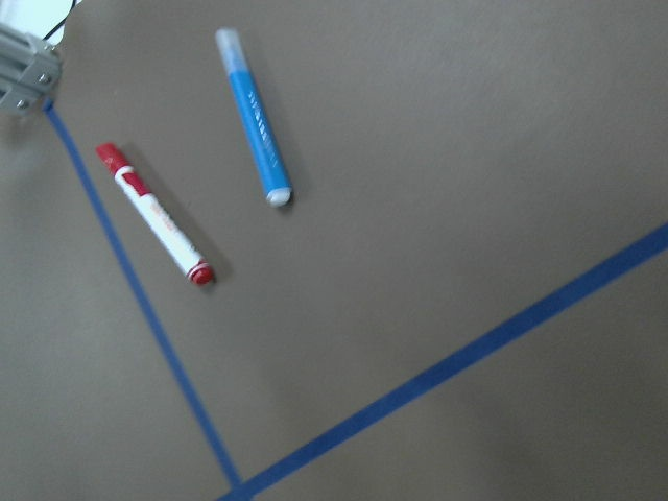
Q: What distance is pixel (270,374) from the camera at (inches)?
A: 12.0 in.
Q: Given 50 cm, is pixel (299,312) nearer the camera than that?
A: yes
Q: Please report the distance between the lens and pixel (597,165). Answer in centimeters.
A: I'd estimate 23.7 cm.
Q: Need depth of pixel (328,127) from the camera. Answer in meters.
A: 0.303 m, roughly.
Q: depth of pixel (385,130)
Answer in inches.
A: 11.3 in from the camera.
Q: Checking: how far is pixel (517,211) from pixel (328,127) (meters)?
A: They're about 0.125 m apart.
